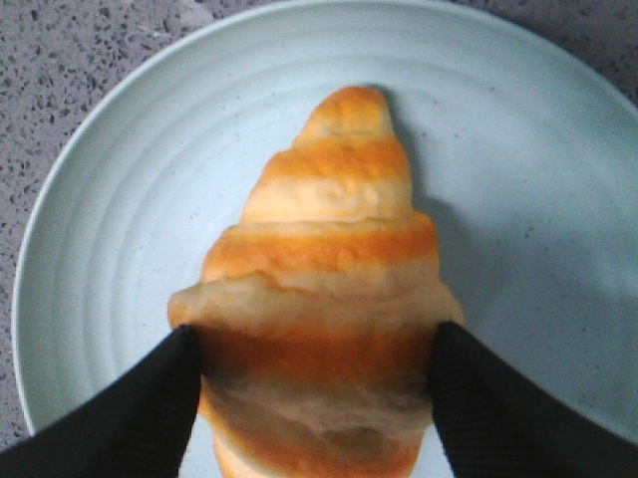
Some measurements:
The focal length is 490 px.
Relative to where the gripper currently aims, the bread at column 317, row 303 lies 0.2 centimeters to the left and 1.6 centimeters up.
